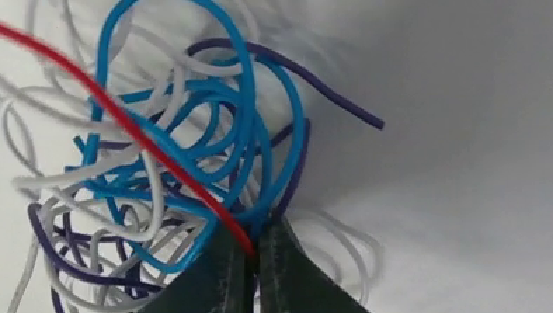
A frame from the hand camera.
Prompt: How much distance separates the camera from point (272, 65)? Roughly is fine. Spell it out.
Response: one hundred twenty-four millimetres

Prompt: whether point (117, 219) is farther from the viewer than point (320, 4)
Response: yes

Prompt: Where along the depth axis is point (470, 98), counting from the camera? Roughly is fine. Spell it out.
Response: one hundred fifteen millimetres

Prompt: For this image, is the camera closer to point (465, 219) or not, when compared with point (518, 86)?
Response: no

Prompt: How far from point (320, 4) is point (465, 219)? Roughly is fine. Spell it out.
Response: fifty-seven millimetres

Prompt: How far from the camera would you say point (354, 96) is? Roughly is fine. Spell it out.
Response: one hundred twenty-three millimetres

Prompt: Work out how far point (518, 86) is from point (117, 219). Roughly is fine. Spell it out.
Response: one hundred millimetres

